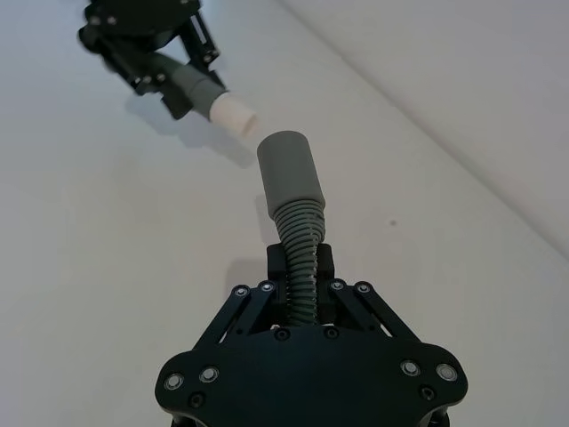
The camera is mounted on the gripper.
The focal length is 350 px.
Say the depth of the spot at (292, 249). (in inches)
6.6in
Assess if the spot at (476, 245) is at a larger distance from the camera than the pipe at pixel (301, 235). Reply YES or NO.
YES
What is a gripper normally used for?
It is used for grasping and holding objects.
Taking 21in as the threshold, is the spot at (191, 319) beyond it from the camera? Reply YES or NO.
NO
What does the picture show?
A black gripper holds a grey ribbed tube with a smooth end, while another black gripper at the upper left holds a grey piece with a pale tip, above a plain light surface.
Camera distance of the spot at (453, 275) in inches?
12.3in
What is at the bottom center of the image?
A black robotic gripper
